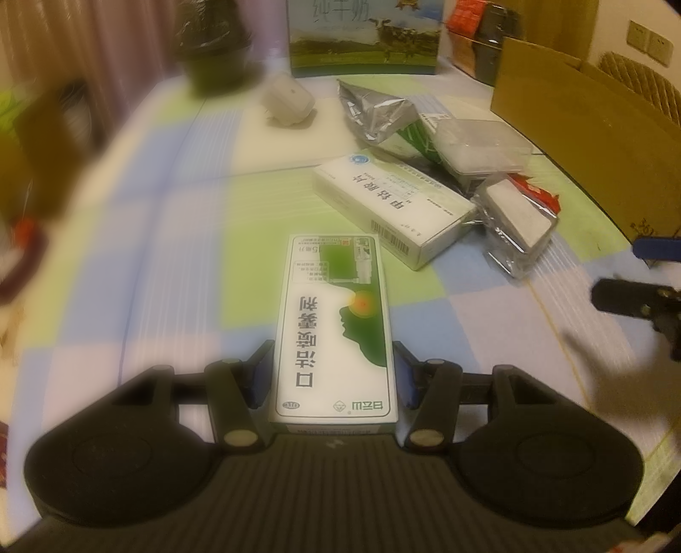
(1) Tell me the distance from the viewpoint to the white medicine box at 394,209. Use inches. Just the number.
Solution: 8.7
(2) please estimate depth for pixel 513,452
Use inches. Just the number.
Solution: 1.9
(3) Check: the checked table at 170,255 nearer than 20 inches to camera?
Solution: yes
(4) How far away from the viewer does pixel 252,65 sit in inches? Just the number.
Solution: 21.1
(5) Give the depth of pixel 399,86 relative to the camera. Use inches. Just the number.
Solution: 17.7
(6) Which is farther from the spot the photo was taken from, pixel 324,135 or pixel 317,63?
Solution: pixel 317,63
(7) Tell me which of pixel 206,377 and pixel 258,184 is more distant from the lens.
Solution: pixel 258,184
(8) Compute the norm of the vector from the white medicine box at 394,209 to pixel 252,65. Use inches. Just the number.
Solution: 21.0
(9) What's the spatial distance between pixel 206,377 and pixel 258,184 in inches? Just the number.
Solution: 8.9
